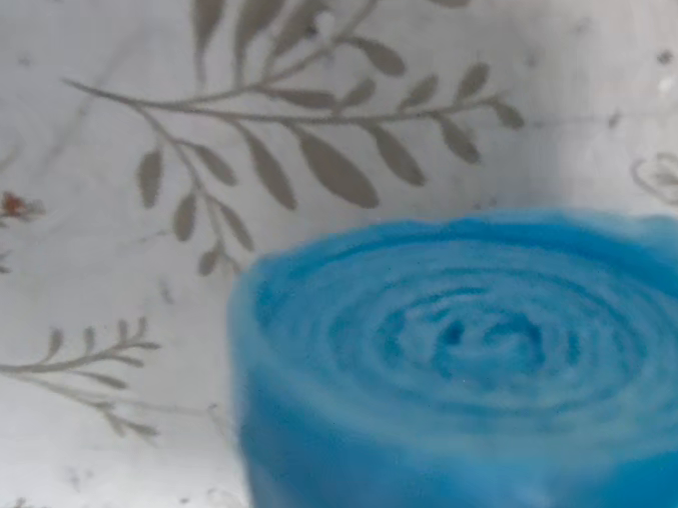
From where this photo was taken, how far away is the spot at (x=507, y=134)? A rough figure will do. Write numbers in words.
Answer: nine centimetres
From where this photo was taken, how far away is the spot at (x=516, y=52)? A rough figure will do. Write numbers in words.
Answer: nine centimetres
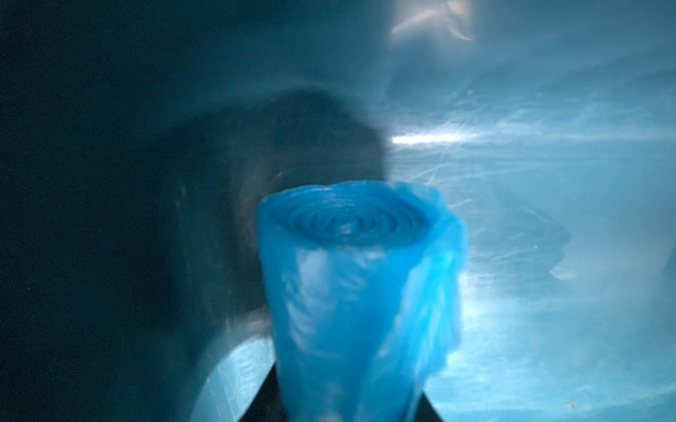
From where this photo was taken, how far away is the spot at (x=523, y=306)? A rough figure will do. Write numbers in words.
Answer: ten centimetres
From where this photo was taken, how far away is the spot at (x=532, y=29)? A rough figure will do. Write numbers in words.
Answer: seven centimetres
